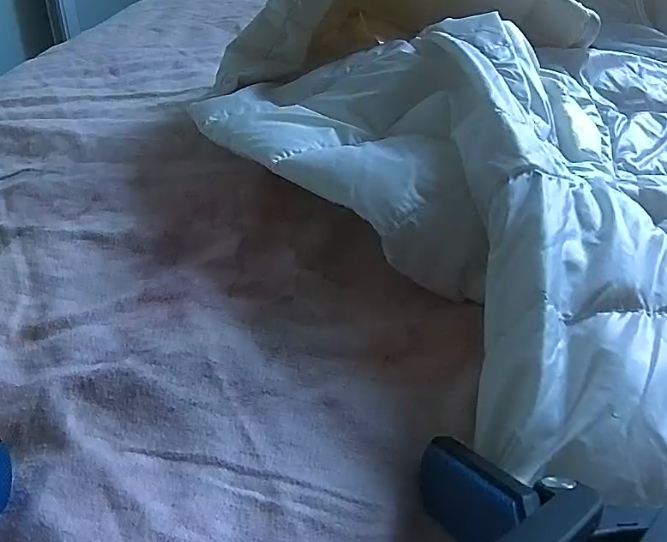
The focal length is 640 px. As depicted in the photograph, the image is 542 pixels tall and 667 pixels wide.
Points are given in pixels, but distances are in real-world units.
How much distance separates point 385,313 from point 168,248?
0.080m

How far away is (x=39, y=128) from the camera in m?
0.305

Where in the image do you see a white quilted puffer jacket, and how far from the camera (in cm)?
(662,251), 18.0 cm

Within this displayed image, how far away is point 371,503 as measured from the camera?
0.139m

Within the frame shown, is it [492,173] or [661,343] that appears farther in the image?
[492,173]

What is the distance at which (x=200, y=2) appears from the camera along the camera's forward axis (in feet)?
1.824

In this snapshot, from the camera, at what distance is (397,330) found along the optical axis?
18.6 cm

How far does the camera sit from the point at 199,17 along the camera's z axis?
503 millimetres

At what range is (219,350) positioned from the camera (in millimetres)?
176

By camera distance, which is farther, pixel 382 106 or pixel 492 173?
pixel 382 106

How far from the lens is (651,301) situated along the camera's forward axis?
16.1cm

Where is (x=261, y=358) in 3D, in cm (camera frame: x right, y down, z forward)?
(-2.0, 2.4, 17.5)

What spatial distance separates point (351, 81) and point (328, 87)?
15 mm

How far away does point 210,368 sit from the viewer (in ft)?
0.559

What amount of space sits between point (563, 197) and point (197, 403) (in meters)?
0.120

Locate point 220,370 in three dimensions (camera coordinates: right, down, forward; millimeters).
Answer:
(-30, 27, 170)

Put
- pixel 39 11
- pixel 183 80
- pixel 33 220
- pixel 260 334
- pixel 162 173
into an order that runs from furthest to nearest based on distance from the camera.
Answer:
pixel 39 11
pixel 183 80
pixel 162 173
pixel 33 220
pixel 260 334

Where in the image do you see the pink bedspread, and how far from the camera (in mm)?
(79, 320), 185 mm

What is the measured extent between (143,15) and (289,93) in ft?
1.090
